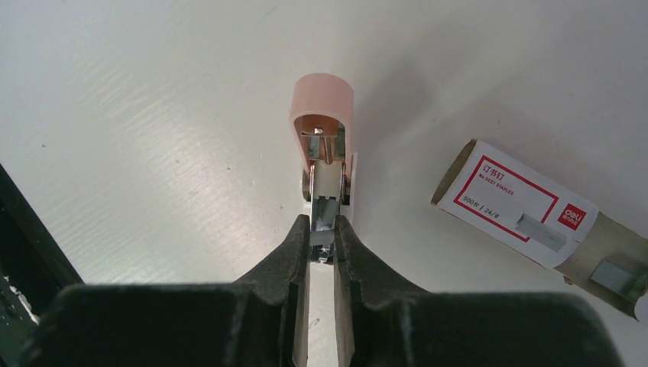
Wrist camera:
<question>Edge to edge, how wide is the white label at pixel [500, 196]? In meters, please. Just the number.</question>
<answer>0.036</answer>
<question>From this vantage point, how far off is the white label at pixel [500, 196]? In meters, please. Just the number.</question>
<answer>0.156</answer>
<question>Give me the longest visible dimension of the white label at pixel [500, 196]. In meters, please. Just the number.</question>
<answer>0.067</answer>
